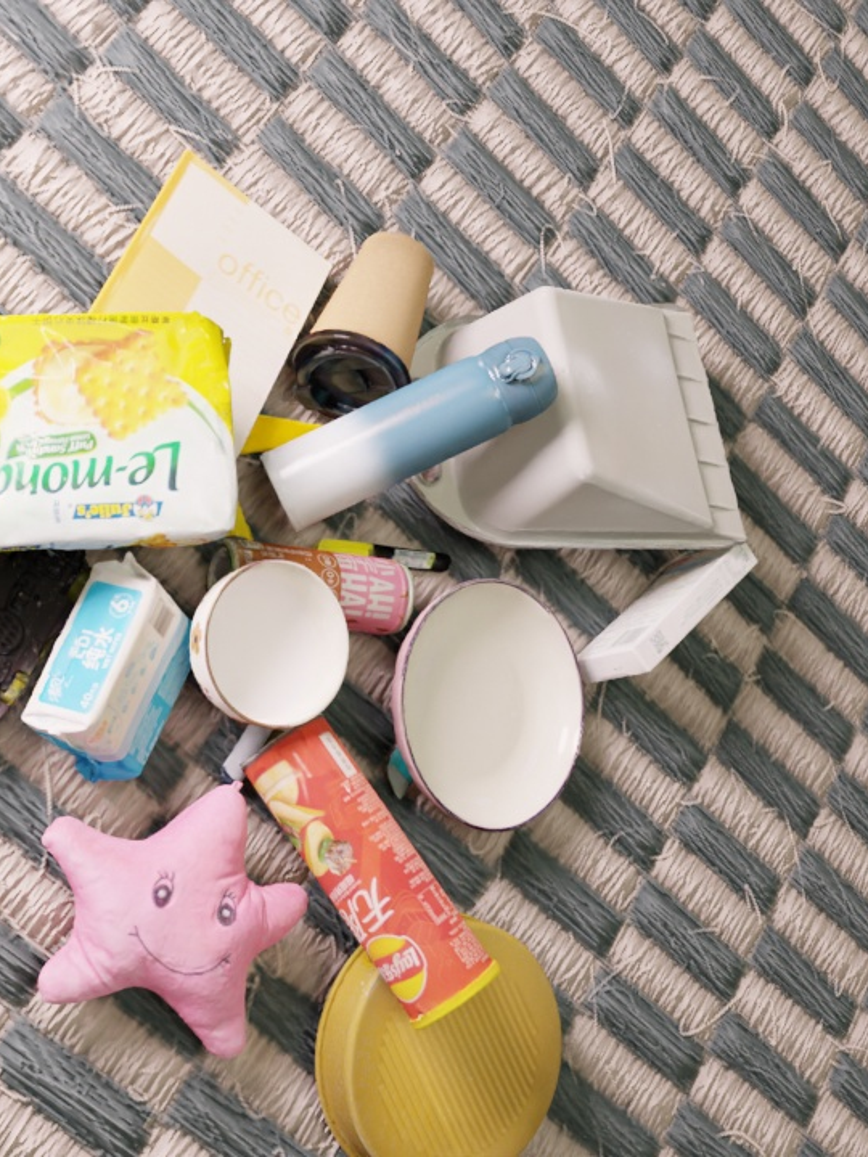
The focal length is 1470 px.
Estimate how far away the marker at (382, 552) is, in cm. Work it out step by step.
Opposite edges: (316, 543), (449, 565)
Real size across the line of sight ≈ 10.4 cm
Size in the image = sqrt((449 - 316)^2 + (565 - 543)^2) = 135 px
Depth = focal length * real size / size in the image = 1470 * 10.4 / 135 = 113.2 cm
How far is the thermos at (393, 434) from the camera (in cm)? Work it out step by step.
Opposite edges: (275, 494), (549, 364)
Real size across the line of sight ≈ 22.2 cm
Size in the image = sqrt((549 - 275)^2 + (494 - 364)^2) = 303 px
Depth = focal length * real size / size in the image = 1470 * 22.2 / 303 = 107.7 cm
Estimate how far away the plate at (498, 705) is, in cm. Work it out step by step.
Opposite edges: (490, 579), (490, 832)
Real size across the line of sight ≈ 19.3 cm
Size in the image = 832 - 579 = 253 px
Depth = focal length * real size / size in the image = 1470 * 19.3 / 253 = 112.1 cm
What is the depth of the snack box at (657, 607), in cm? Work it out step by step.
Opposite edges: (592, 683), (738, 544)
Real size across the line of sight ≈ 16.6 cm
Size in the image = sqrt((738 - 592)^2 + (683 - 544)^2) = 202 px
Depth = focal length * real size / size in the image = 1470 * 16.6 / 202 = 120.8 cm
